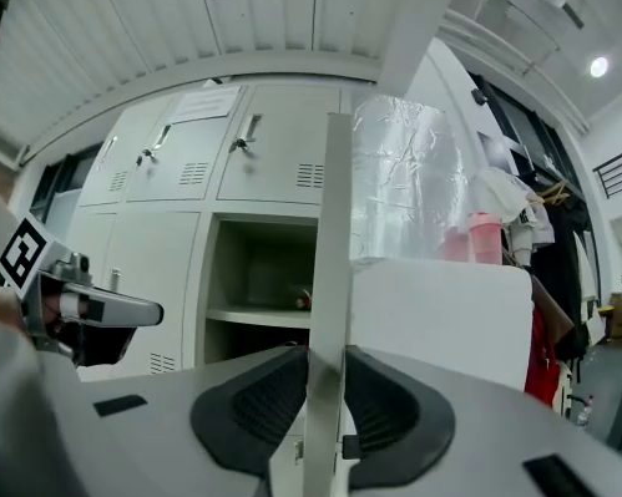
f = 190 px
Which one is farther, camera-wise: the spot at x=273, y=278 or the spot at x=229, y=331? the spot at x=273, y=278
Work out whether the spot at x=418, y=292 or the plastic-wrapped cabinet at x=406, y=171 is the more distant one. the plastic-wrapped cabinet at x=406, y=171
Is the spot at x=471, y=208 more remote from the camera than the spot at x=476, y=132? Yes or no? no
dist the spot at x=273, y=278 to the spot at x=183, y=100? 70.8 centimeters
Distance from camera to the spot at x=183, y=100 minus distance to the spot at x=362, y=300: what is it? 18.6 centimeters
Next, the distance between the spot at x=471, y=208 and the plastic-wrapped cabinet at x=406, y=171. 27.4 centimeters
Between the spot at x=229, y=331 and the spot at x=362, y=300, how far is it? 39.8 centimeters
